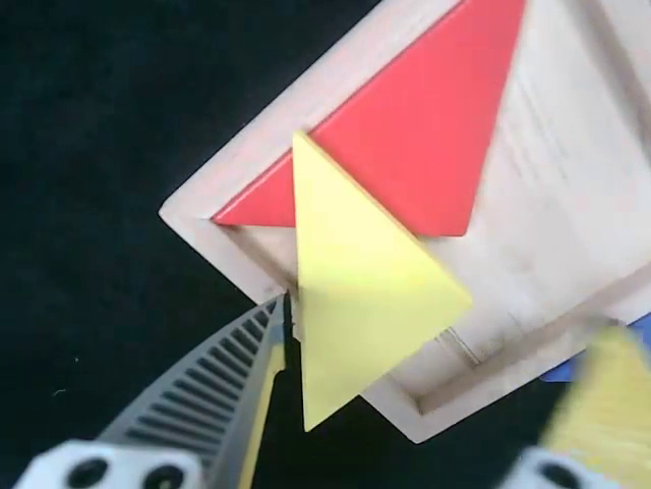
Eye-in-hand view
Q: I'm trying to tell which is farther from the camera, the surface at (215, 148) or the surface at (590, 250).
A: the surface at (590, 250)
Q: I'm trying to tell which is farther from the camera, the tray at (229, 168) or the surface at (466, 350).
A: the surface at (466, 350)
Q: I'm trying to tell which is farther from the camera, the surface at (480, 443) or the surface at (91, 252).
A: the surface at (480, 443)
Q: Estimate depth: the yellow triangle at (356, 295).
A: 126 mm
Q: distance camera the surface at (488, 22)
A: 110 mm
